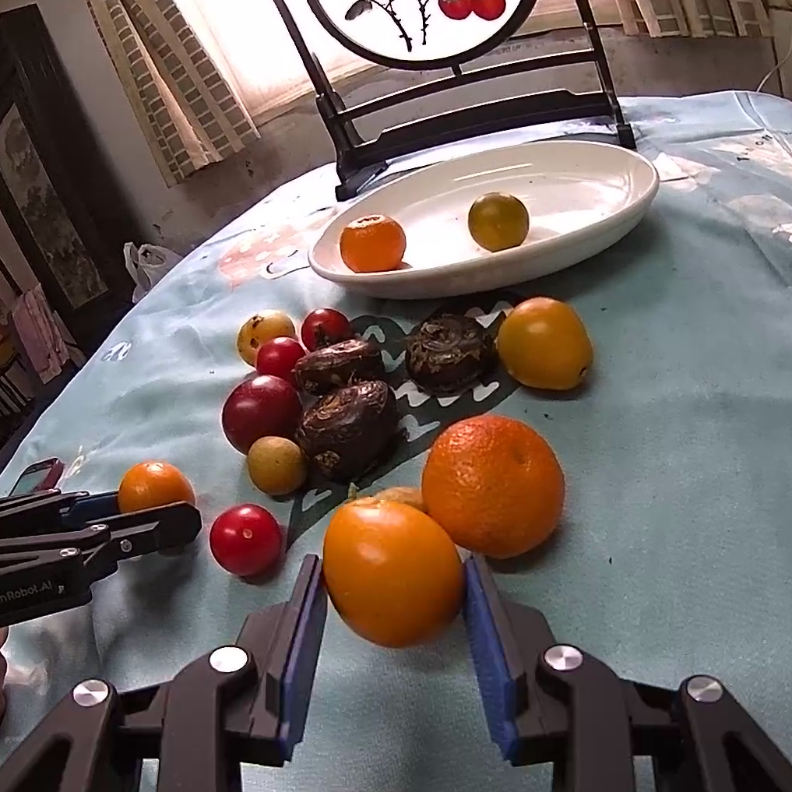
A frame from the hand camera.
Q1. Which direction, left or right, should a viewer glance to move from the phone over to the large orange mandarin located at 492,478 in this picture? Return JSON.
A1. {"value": "right"}

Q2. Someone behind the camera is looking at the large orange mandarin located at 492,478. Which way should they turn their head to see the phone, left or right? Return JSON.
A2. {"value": "left"}

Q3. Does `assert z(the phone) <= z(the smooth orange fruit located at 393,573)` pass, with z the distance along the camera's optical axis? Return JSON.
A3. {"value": "no"}

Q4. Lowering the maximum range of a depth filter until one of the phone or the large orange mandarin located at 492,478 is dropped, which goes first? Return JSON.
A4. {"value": "the phone"}

